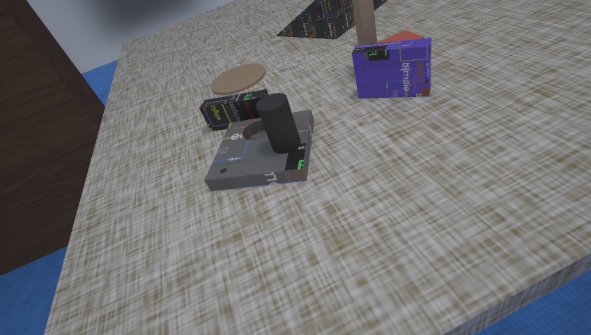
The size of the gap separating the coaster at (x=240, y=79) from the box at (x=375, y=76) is 16.1 cm.
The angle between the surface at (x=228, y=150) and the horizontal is 0°.
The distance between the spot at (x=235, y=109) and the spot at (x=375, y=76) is 15.4 cm.
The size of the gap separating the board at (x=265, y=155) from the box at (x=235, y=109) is 0.9 cm.
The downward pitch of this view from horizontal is 39°.
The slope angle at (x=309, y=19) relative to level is 90°.
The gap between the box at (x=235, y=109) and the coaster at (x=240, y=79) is 7.2 cm.
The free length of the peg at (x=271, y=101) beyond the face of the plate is 4.6 cm.
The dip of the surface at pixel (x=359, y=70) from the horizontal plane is 90°.
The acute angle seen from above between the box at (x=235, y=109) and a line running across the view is 9°.
